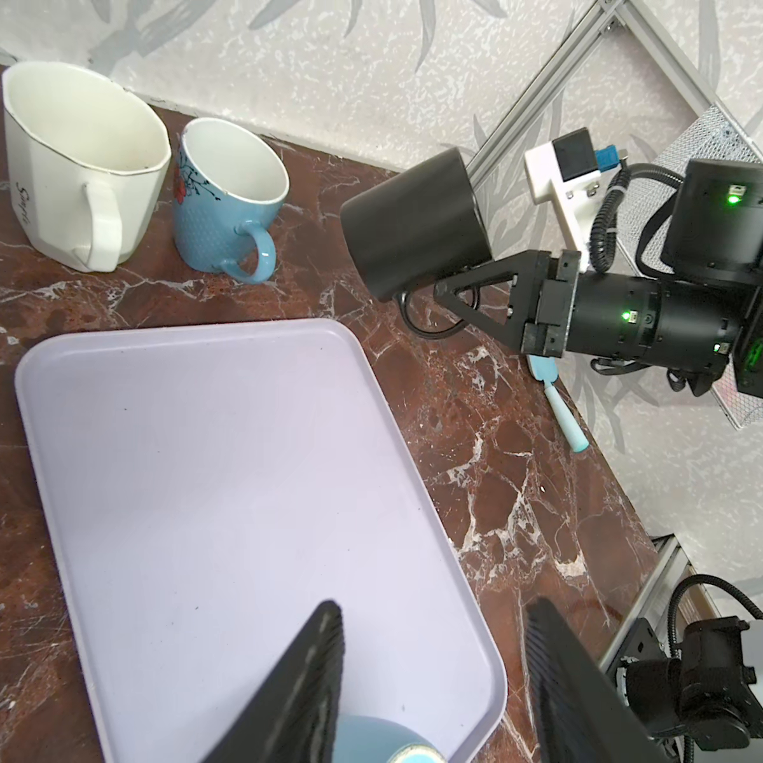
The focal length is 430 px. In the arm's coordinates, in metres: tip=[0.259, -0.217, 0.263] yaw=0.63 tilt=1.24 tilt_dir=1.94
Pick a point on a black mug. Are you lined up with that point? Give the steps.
Black mug: at (416, 224)
Spot straight below the gripper: (173, 708)
Error right in the picture ≈ 0.030 m
Error up in the picture ≈ 0.249 m
Picture right, in the arm's axes = (cos(yaw), sin(yaw)) = (cos(0.63), sin(0.63)) = (0.808, 0.589)
Picture up, in the arm's axes = (-sin(yaw), cos(yaw)) = (-0.589, 0.808)
Move = error right × picture right + error up × picture up = 0.030 × (0.808, 0.589) + 0.249 × (-0.589, 0.808) = (-0.122, 0.219) m
Goal = tip + move = (0.259, -0.217) + (-0.122, 0.219) = (0.137, 0.002) m
Distance to move = √((-0.122)² + 0.219²) = 0.251 m
Lined up (within 0.02 m)? 0.251 ≥ 0.02, so no
